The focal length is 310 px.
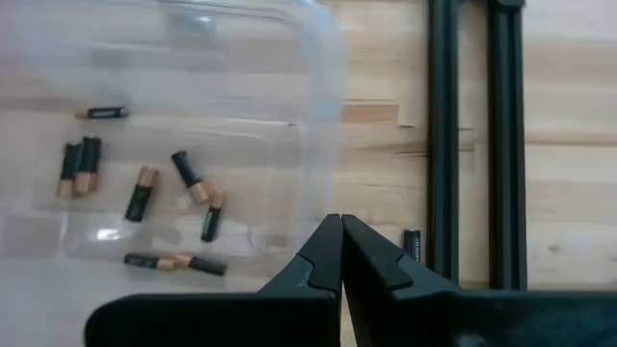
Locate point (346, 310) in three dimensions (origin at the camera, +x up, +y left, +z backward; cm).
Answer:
(-11.9, -2.8, -27.1)

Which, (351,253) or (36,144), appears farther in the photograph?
(36,144)

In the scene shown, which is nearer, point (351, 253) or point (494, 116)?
point (351, 253)

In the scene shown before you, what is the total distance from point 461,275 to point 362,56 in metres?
0.214

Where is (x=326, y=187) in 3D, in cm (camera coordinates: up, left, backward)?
(-1.2, -1.1, -28.0)

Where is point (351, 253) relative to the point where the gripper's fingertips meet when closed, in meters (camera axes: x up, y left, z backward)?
(-0.003, 0.000, 0.025)

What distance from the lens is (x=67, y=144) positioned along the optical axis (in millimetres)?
285

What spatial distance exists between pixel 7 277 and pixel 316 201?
28.3cm

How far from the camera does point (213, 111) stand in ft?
0.939

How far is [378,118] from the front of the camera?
28.4 cm

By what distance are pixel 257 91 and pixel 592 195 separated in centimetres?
31.3

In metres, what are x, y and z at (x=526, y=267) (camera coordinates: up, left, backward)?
(-0.078, -0.177, -0.258)

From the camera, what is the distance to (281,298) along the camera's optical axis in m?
0.035

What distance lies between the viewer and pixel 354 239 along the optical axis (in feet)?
0.275

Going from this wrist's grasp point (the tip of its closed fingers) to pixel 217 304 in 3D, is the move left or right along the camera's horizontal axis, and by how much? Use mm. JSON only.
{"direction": "left", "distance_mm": 21}

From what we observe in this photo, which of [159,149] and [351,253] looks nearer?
[351,253]

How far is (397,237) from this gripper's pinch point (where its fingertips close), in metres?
0.182

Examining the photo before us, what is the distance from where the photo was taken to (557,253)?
0.268 meters

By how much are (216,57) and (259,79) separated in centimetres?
4.6

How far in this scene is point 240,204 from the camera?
27.9 centimetres

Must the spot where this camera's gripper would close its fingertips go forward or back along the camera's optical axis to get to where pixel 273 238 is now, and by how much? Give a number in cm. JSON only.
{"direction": "forward", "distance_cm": 16.7}

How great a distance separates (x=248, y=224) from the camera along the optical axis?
0.277m

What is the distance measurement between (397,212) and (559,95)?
17.9 cm

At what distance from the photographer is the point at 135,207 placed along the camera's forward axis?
27.7 cm

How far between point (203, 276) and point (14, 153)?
0.687ft
